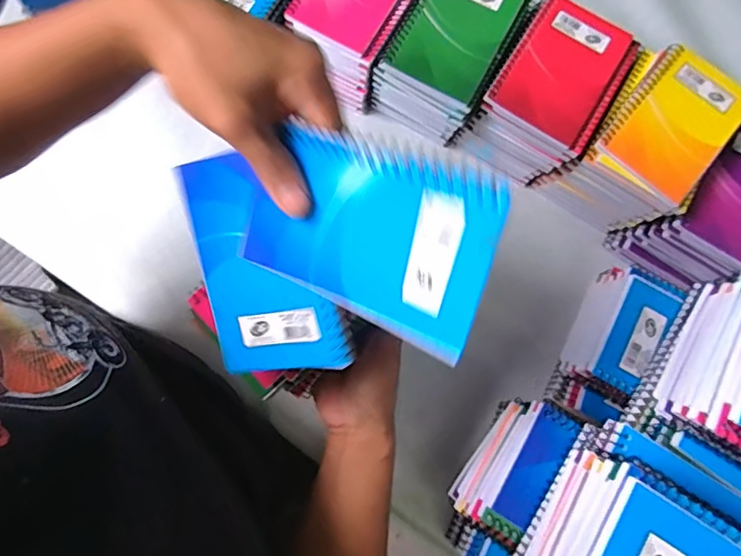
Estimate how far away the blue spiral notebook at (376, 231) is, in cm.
24.1
